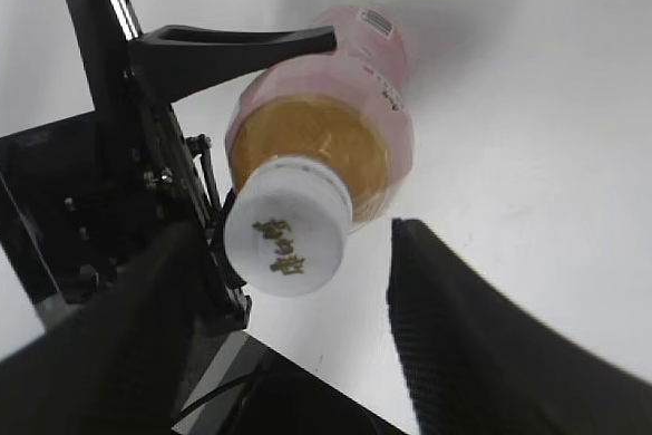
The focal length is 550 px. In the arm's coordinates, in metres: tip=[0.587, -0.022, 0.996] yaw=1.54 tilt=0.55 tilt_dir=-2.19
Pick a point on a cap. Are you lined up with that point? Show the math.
Cap: pixel (289, 222)
Spot straight below the gripper: (310, 249)
Error right in the picture ≈ -0.005 m
Error up in the picture ≈ 0.007 m
Picture right, in the arm's axes = (cos(yaw), sin(yaw)) = (cos(1.54), sin(1.54)) = (0.031, 1.000)
Picture up, in the arm's axes = (-sin(yaw), cos(yaw)) = (-1.000, 0.031)
Move = error right × picture right + error up × picture up = -0.005 × (0.031, 1.000) + 0.007 × (-1.000, 0.031) = (-0.007, -0.005) m
Goal = tip + move = (0.587, -0.022) + (-0.007, -0.005) = (0.580, -0.027) m
Length of the move = √((-0.007)² + (-0.005)²) = 0.009 m
Lined up (within 0.02 m)? 0.009 < 0.02, so yes
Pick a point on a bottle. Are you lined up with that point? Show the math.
Bottle: pixel (319, 136)
Spot straight below the gripper: (310, 249)
Error right in the picture ≈ -0.012 m
Error up in the picture ≈ 0.024 m
Picture right, in the arm's axes = (cos(yaw), sin(yaw)) = (cos(1.54), sin(1.54)) = (0.031, 1.000)
Picture up, in the arm's axes = (-sin(yaw), cos(yaw)) = (-1.000, 0.031)
Move = error right × picture right + error up × picture up = -0.012 × (0.031, 1.000) + 0.024 × (-1.000, 0.031) = (-0.024, -0.011) m
Goal = tip + move = (0.587, -0.022) + (-0.024, -0.011) = (0.563, -0.033) m
Length of the move = √((-0.024)² + (-0.011)²) = 0.026 m
Lined up (within 0.02 m)? 0.026 ≥ 0.02, so no
